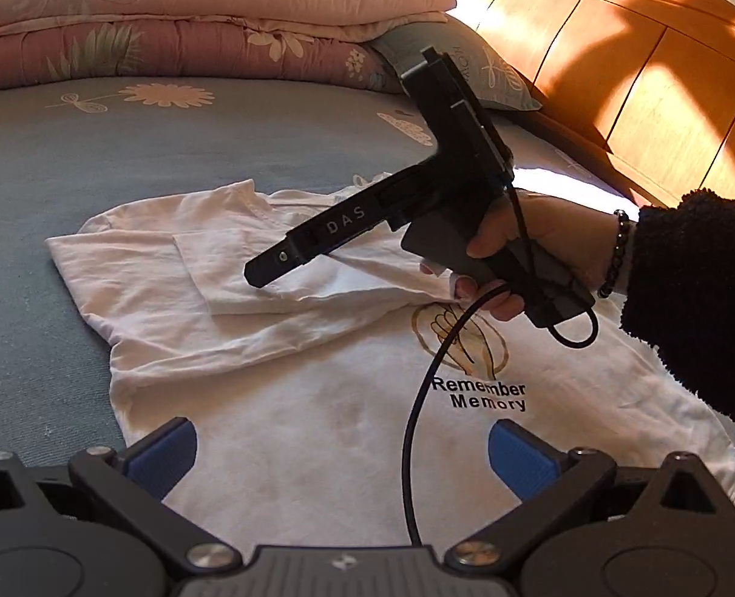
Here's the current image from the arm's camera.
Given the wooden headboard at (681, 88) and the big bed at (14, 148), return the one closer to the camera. The big bed.
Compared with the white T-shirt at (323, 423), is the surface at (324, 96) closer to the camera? No.
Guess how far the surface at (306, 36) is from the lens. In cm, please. 82 centimeters.
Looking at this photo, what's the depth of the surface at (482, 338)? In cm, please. 34 centimeters.
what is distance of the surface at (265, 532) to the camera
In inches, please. 7 inches.
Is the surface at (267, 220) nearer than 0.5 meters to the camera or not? Yes.
